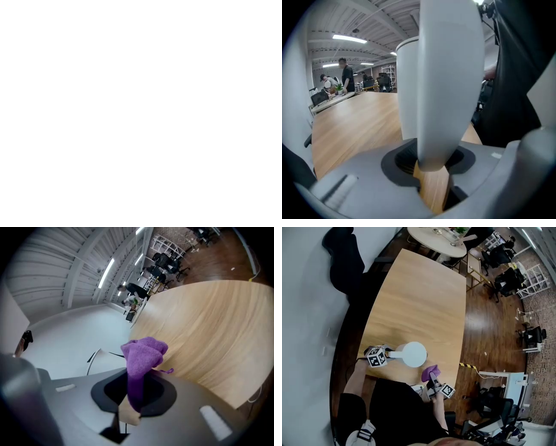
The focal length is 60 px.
distance camera the spot at pixel (388,159)
Give it in cm. Just the number. 5.2
How far from the camera would you say the spot at pixel (386,159) is (cm)? Just the number. 5.1
Using depth, how far is the spot at pixel (388,159) from the spot at pixel (386,159) (cm)? Just the number. 0.3
